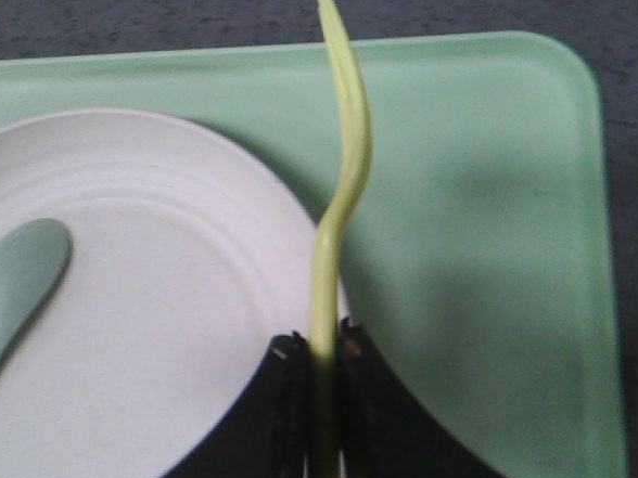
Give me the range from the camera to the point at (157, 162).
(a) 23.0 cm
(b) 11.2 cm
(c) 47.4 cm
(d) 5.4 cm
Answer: a
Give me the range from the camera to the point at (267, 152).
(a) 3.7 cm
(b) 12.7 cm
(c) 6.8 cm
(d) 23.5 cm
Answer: d
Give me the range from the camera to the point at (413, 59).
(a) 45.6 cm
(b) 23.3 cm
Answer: b
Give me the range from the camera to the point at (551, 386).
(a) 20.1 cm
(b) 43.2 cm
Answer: a
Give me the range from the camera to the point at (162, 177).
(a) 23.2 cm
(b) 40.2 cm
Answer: a
